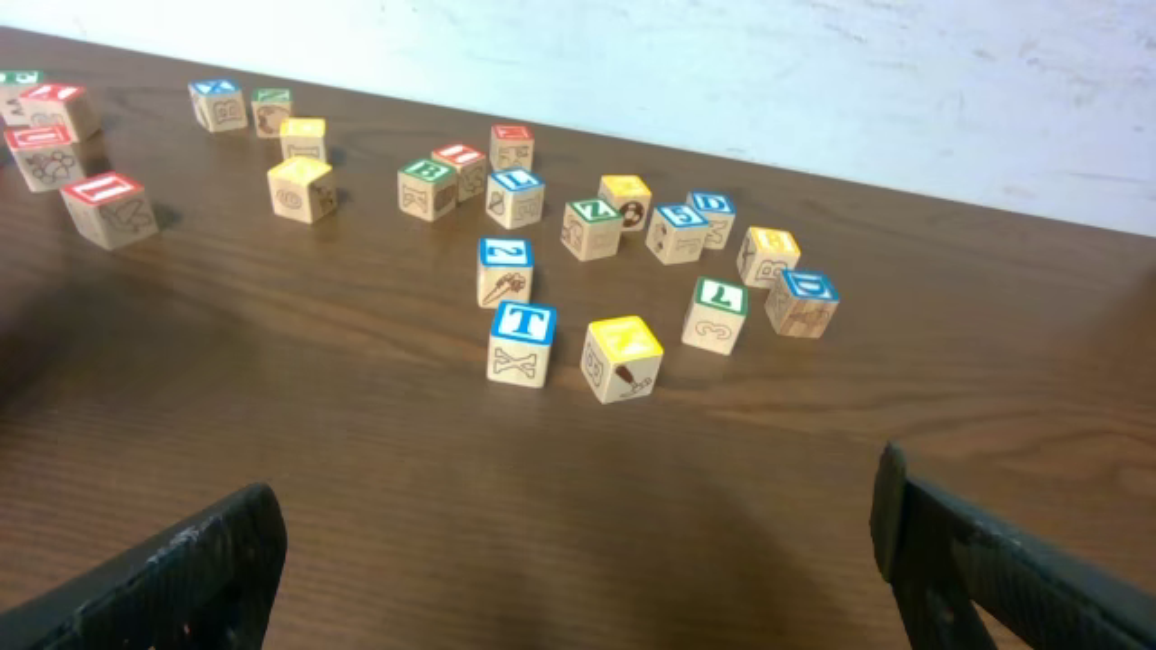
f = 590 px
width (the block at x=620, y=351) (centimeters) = 4
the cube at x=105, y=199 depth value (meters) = 0.32
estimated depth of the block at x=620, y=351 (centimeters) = 28
